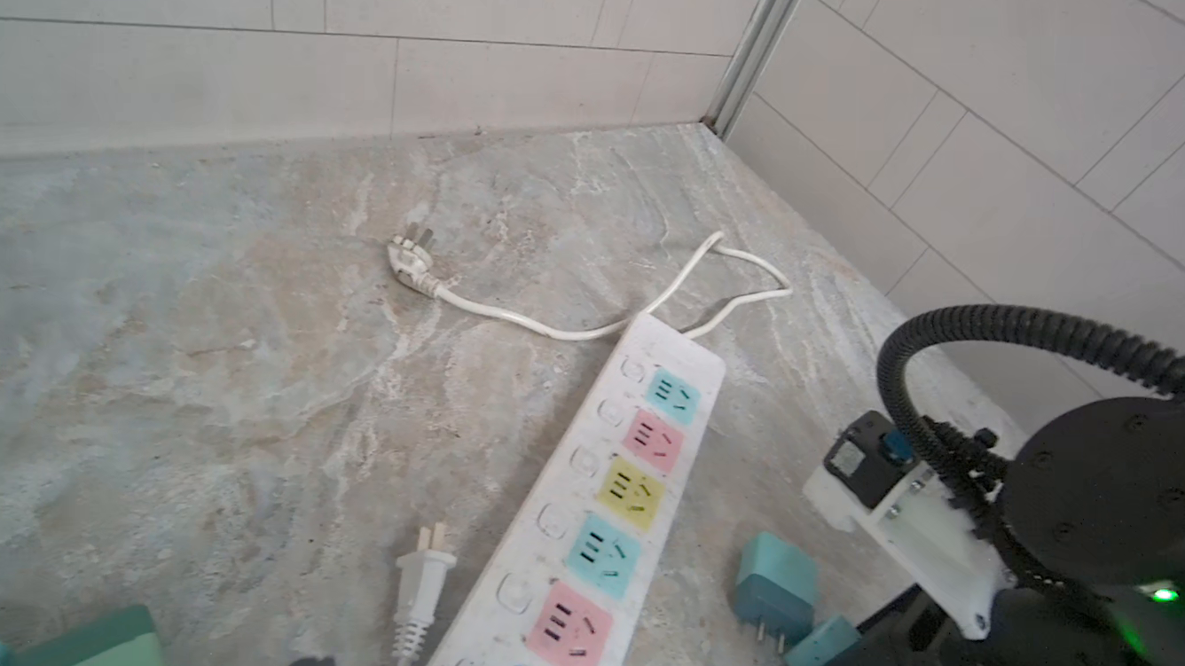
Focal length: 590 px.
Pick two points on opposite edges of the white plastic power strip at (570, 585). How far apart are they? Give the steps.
True span ≈ 7.6 cm
Opposite edges: (492, 558), (639, 610)
Span in the image = √((639 - 492)² + (610 - 558)²) = 156 px
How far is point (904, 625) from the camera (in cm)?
26.5
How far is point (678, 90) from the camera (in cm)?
72.2
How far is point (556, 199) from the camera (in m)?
0.542
